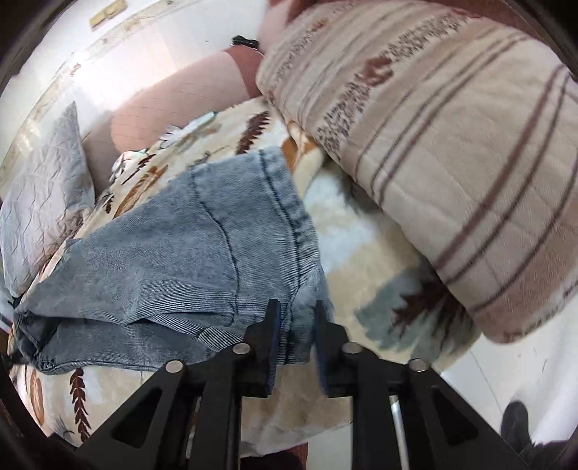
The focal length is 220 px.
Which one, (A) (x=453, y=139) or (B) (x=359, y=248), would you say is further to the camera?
(B) (x=359, y=248)

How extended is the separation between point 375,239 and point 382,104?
0.427ft

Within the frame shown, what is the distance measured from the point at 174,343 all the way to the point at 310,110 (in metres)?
0.31

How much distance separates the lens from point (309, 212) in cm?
21.5

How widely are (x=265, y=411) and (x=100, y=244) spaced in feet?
0.86

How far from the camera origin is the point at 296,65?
0.30 m

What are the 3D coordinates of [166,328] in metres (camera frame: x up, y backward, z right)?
(-0.065, -0.153, -0.102)

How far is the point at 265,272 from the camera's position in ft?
0.55

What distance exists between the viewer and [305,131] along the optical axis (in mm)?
289

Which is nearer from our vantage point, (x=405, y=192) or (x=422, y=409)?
(x=422, y=409)

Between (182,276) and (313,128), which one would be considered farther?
(313,128)

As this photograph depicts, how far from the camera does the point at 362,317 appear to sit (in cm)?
15.5

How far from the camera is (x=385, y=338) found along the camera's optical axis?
5.68 inches

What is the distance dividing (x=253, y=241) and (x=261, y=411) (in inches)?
5.44

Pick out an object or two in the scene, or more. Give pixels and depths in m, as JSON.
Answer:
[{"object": "striped beige cushion", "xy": [452, 144], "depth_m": 0.115}, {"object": "pants", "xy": [202, 245], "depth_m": 0.188}]

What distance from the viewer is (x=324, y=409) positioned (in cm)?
12.5

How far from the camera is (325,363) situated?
7.2cm

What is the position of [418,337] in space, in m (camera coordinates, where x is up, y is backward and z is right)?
(-0.066, -0.138, 0.095)
